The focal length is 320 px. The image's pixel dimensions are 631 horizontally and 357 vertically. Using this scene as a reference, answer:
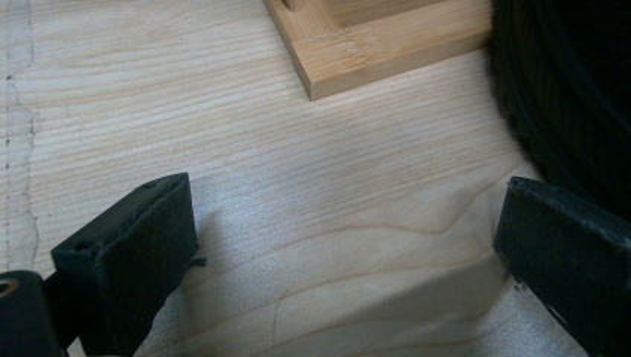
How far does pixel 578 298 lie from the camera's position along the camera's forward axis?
6.5cm

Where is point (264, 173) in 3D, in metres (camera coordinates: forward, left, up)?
(0.106, 0.017, 0.002)

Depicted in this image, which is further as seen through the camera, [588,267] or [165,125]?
[165,125]

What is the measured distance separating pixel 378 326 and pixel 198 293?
0.050 m

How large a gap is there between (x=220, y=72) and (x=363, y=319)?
0.101 metres

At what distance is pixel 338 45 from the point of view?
11.7 centimetres

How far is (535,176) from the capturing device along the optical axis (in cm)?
10.6

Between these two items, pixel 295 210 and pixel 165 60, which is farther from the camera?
pixel 165 60

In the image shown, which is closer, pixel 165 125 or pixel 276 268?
pixel 276 268

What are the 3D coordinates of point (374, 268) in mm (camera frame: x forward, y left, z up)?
(93, -17, -26)

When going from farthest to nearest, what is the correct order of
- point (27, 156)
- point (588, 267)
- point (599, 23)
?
point (27, 156) → point (599, 23) → point (588, 267)

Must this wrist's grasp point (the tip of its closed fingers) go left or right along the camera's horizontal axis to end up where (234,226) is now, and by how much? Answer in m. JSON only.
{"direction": "left", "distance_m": 0.034}

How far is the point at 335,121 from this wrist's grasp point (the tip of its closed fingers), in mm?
28

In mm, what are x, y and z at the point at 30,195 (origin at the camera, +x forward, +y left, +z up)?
(102, 91, -5)

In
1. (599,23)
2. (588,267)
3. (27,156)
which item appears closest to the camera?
(588,267)

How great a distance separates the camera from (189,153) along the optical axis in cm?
10.9

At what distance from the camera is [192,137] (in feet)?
0.367

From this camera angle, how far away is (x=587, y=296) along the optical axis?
2.48 inches

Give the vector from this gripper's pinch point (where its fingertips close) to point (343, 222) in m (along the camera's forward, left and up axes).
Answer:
(-0.014, 0.001, -0.006)

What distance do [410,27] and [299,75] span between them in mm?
45

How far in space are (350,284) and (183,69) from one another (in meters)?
0.101

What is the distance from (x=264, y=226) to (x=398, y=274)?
42 mm

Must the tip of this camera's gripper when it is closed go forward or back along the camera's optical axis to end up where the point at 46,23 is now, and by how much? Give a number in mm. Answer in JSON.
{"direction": "forward", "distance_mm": 22}

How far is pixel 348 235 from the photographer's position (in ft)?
0.320

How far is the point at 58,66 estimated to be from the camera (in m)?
0.125

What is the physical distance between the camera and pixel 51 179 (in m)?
0.105

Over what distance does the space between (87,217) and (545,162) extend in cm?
14.2
